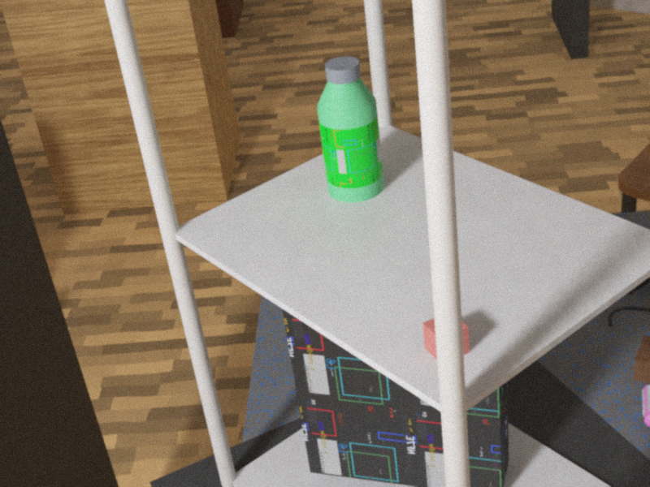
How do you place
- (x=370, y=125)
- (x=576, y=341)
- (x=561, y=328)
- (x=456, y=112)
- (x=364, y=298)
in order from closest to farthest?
(x=561, y=328)
(x=364, y=298)
(x=370, y=125)
(x=576, y=341)
(x=456, y=112)

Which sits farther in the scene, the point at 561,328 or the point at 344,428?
the point at 344,428

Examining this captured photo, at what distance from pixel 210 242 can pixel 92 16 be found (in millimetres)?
1907

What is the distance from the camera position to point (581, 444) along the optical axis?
1079 mm

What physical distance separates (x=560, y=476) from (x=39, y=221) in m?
2.222

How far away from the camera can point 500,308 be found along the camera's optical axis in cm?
76.3

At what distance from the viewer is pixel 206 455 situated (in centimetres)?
205.8

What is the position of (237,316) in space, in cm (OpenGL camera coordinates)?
(-21.3, -17.9, -244.7)

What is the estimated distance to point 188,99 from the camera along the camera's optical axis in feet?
9.032

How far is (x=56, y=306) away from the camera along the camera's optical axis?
156.0 cm

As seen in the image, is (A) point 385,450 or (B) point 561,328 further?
(A) point 385,450

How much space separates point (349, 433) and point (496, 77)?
8.457 ft

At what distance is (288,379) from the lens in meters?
1.224

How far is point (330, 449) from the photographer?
1051 millimetres

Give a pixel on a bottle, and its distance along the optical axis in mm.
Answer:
[349, 134], 881 mm

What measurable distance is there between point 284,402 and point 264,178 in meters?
1.870

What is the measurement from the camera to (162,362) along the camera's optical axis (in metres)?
2.332

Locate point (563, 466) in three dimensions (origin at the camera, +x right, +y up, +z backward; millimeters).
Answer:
(249, -233, -1047)
